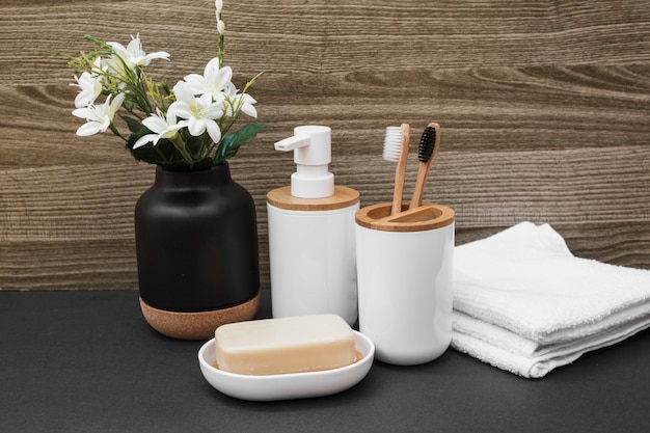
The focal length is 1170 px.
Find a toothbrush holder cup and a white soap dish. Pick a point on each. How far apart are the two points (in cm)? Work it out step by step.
Toothbrush holder cup: at (405, 280), depth ≈ 88.2 cm
White soap dish: at (288, 381), depth ≈ 84.6 cm
Offset in the image plane ≈ 11.2 cm
Depth offset = 88.2 − 84.6 = 3.6 cm
Straight-line distance = √(offset in the image plane² + depth offset²) = √(11.2² + 3.6²) = 11.8 cm
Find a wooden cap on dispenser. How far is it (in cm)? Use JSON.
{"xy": [313, 204], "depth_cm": 94.0}
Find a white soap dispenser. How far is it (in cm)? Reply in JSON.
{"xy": [313, 234], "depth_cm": 94.3}
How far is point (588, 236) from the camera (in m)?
1.088
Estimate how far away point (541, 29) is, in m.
1.040
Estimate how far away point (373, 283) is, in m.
0.891
